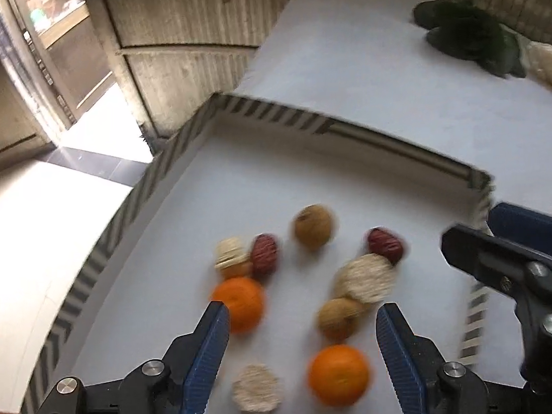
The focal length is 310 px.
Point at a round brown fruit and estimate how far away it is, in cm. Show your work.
Location: (313, 225)
Edge pixels: (297, 242), (331, 211)
Size in the image = √((331 − 297)² + (242 − 211)²) = 46 px
Real size ≈ 2.8 cm
Depth = focal length × real size / size in the image = 310 × 2.8 / 46 = 18.9 cm
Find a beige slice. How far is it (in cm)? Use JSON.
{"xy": [255, 388], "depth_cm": 14.1}
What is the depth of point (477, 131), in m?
0.257
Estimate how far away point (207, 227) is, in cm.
20.3
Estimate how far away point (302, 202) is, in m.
0.212
